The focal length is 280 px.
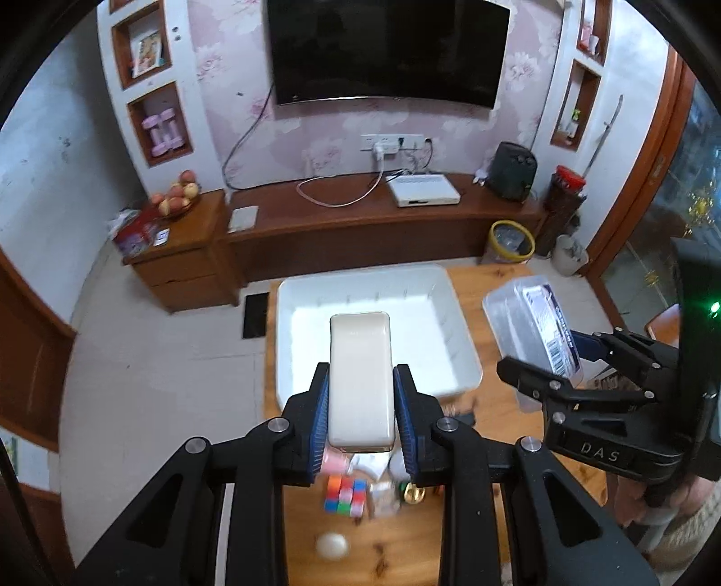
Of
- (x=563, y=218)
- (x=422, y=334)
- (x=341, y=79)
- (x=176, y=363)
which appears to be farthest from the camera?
(x=563, y=218)

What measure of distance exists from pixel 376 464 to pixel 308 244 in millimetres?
1045

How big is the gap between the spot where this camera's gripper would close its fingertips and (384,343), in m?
0.030

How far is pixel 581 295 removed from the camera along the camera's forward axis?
1.372m

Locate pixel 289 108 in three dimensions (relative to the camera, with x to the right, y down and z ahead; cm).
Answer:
(-32.5, -87.0, 100.5)

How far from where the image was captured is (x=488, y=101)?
1.003 metres

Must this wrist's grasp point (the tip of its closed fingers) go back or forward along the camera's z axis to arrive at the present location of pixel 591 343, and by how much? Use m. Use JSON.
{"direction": "forward", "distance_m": 0.027}

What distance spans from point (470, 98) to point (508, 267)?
976 millimetres

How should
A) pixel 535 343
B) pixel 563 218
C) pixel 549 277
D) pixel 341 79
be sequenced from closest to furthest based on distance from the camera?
pixel 535 343
pixel 341 79
pixel 563 218
pixel 549 277

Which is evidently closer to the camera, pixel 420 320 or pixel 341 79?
pixel 420 320

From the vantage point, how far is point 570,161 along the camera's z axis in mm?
1223

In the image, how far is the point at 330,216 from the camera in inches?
45.49

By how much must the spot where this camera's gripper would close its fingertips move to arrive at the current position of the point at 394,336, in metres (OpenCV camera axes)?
(0.062, 0.032, 0.379)

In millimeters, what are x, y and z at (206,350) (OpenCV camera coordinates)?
(-739, 235, 1163)

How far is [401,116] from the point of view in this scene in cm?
111.6

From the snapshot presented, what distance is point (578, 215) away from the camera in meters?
1.347

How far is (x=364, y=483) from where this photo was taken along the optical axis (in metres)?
0.319

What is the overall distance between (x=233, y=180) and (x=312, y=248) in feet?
1.949

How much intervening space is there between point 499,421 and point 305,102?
52.89 inches

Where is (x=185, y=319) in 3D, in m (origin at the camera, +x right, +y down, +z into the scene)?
(-0.929, 0.096, 1.255)

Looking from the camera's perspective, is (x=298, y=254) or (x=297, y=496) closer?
(x=297, y=496)

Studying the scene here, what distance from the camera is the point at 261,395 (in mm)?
1054

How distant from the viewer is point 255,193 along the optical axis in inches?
50.42

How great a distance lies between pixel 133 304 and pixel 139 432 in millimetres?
821

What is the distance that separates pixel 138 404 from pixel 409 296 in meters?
1.368

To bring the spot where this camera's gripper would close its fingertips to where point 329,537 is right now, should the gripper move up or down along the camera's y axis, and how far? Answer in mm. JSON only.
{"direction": "down", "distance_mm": 311}
